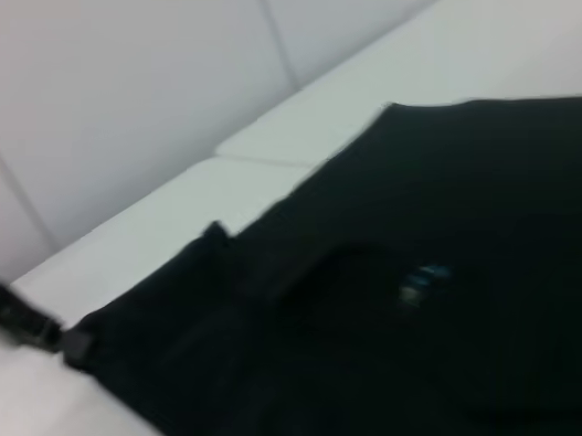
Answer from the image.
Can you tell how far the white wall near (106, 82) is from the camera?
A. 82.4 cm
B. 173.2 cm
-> A
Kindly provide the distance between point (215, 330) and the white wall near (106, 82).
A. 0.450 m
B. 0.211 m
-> A
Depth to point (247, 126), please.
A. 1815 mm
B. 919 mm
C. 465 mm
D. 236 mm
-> B
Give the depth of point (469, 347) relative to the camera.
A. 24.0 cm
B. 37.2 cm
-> B
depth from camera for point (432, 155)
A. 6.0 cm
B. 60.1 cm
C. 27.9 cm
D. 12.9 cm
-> B
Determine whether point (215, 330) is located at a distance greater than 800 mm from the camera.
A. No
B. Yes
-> A
